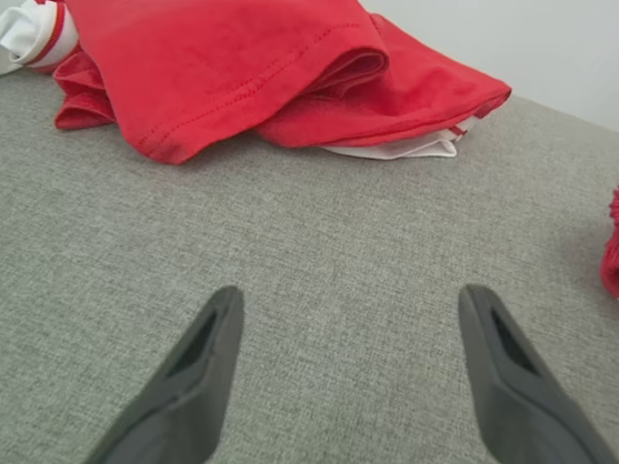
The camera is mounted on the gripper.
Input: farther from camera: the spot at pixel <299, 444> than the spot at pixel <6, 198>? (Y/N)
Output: N.
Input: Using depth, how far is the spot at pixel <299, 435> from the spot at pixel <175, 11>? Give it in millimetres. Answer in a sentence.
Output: They're about 181 mm apart.
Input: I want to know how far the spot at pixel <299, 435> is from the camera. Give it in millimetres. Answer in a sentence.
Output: Its depth is about 154 mm.
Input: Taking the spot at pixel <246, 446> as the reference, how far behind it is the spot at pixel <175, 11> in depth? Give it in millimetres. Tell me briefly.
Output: Roughly 87 mm farther from the camera.
